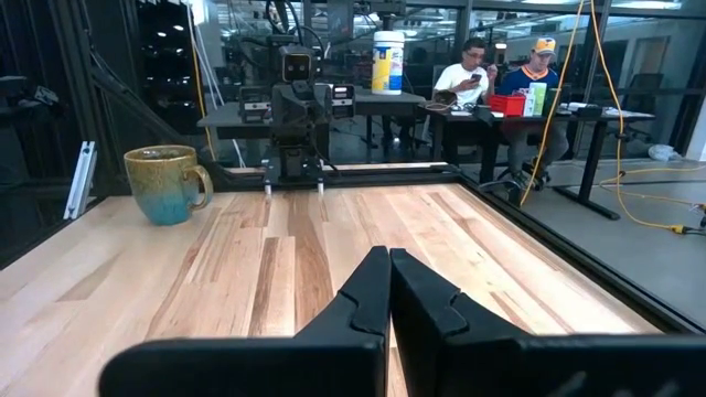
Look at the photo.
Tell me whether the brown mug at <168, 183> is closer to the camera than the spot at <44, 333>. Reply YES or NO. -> NO
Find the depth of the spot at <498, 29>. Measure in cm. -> About 377.0 cm
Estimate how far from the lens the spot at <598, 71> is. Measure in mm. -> About 3586 mm
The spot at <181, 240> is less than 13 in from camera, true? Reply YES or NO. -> NO
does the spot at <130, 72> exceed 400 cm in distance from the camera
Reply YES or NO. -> NO
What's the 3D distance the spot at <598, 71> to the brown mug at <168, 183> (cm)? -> About 427.6 cm
